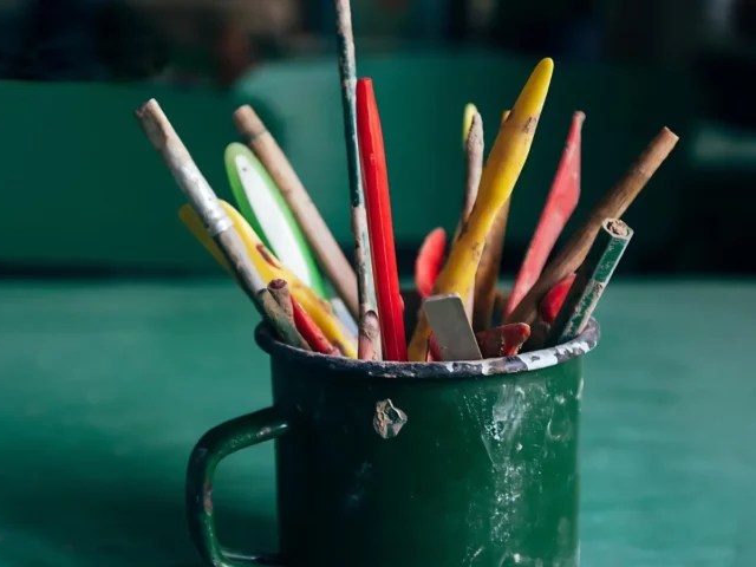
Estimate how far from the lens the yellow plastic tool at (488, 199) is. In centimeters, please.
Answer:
43.3 cm.
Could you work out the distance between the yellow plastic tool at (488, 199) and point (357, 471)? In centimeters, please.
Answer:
8.1 cm.
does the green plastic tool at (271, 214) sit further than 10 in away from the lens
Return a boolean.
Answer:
True
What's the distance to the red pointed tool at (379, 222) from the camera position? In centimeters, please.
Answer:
43.4 cm.
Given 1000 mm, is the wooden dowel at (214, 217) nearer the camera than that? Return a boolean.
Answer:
True
